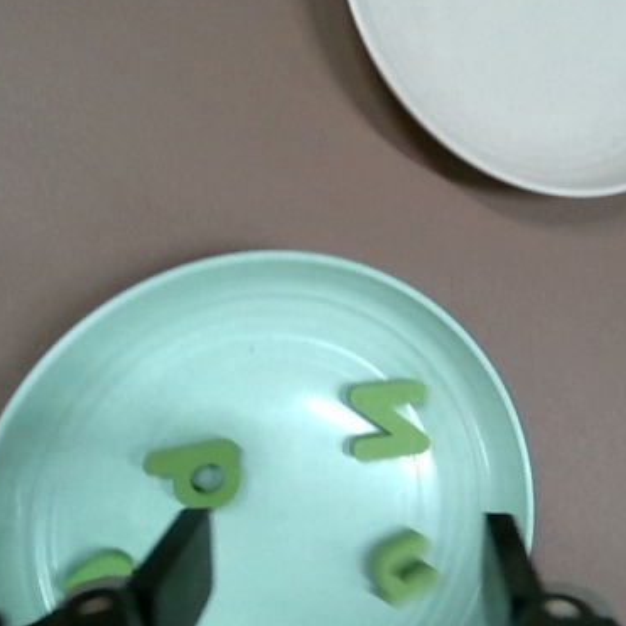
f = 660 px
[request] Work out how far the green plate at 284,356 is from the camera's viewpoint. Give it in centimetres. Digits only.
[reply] 24.8
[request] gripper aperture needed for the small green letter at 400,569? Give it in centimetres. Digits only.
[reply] 2.3
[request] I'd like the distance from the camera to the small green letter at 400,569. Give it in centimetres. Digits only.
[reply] 25.8
